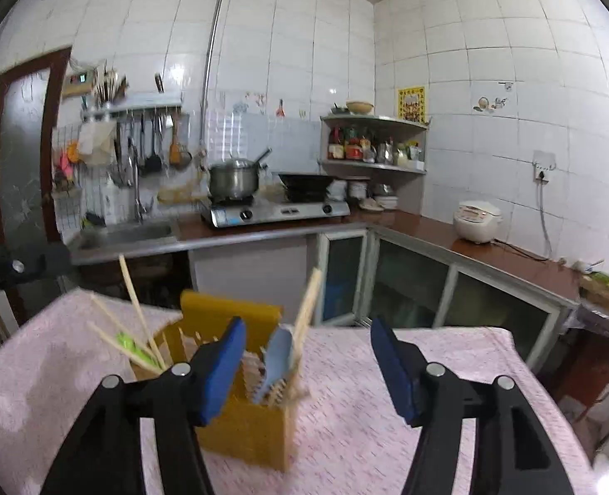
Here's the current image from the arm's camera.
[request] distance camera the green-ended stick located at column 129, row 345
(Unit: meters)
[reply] around 0.172 metres
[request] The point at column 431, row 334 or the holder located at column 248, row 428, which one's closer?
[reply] the holder located at column 248, row 428
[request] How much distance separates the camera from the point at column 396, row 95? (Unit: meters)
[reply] around 1.649 metres
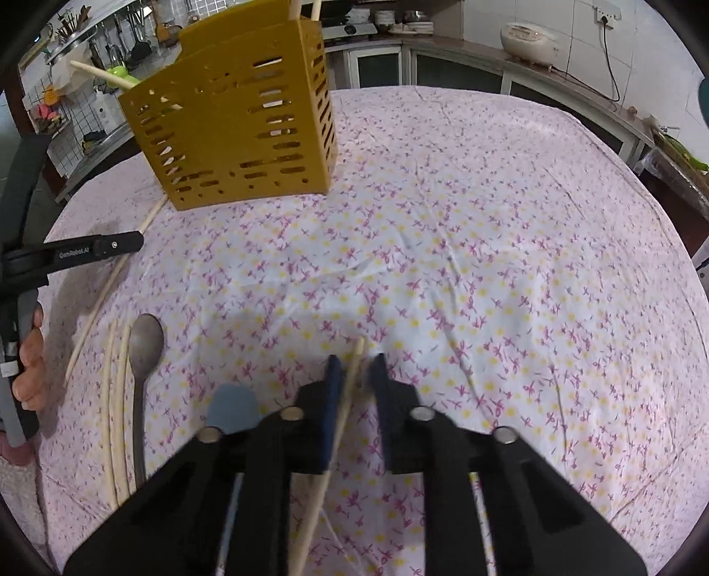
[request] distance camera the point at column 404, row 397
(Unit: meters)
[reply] around 0.089 metres
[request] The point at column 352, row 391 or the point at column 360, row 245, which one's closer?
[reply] the point at column 352, row 391
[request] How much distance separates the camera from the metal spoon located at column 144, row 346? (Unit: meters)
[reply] around 0.132 metres
